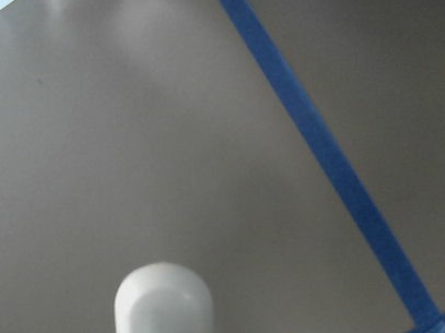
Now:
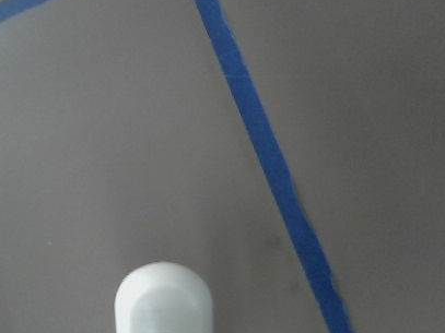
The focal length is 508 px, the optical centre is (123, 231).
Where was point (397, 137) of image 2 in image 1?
out of view
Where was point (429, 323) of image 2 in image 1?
out of view
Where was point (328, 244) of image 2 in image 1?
out of view
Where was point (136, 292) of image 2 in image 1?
moved
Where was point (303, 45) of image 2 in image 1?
out of view
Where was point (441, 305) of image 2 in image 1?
out of view
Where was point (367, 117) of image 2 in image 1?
out of view
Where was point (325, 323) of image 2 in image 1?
out of view
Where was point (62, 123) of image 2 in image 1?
out of view
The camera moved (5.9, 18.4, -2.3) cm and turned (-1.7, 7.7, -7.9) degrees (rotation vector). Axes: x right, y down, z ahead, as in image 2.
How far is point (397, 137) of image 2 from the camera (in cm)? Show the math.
In image 1: out of view, so can't triangulate
Depth by eye: about 20.7 cm
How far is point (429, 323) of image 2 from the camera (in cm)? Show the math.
In image 1: out of view, so can't triangulate
Depth by eye: about 19.6 cm
